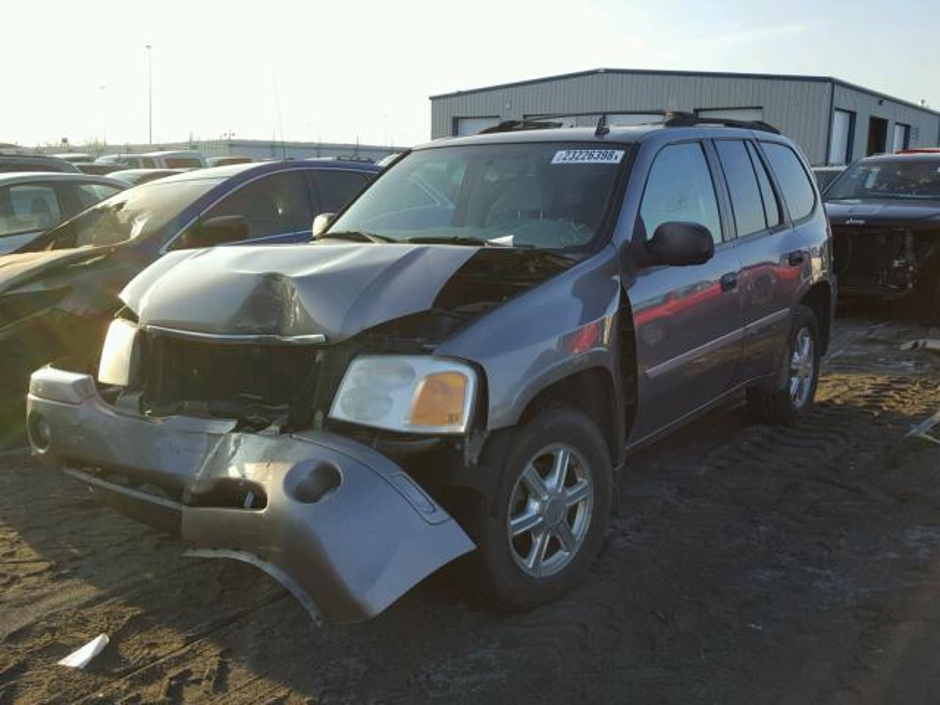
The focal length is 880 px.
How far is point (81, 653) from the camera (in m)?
3.053
